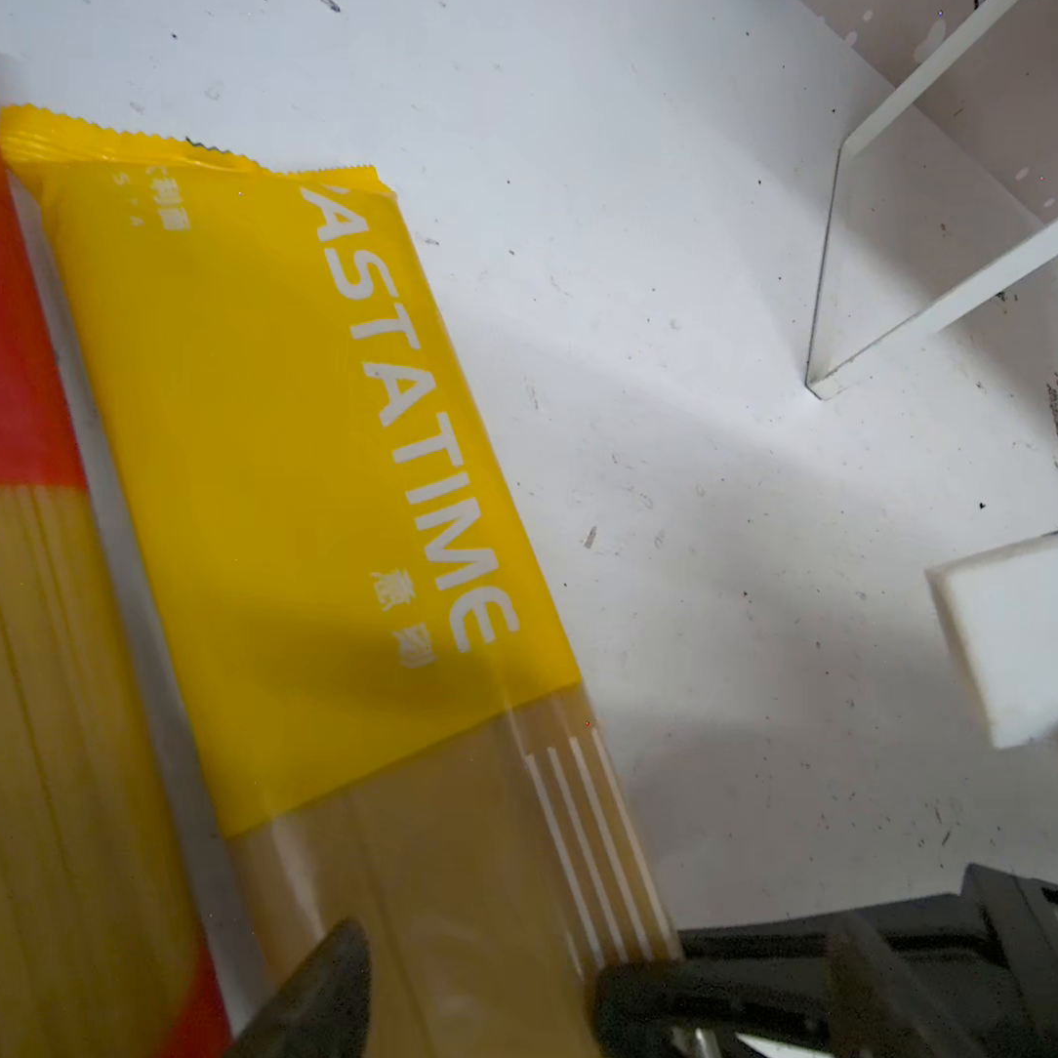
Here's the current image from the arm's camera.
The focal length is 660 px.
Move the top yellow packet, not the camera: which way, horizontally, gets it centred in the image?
right
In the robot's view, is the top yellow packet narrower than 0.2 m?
yes
